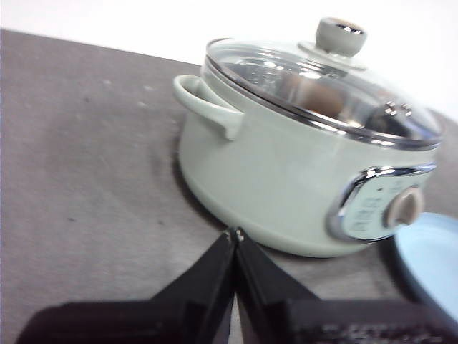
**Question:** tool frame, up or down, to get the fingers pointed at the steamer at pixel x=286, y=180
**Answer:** down

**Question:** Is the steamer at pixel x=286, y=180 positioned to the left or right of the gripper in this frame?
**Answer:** right

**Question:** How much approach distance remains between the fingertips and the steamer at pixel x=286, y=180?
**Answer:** approximately 0.115 meters

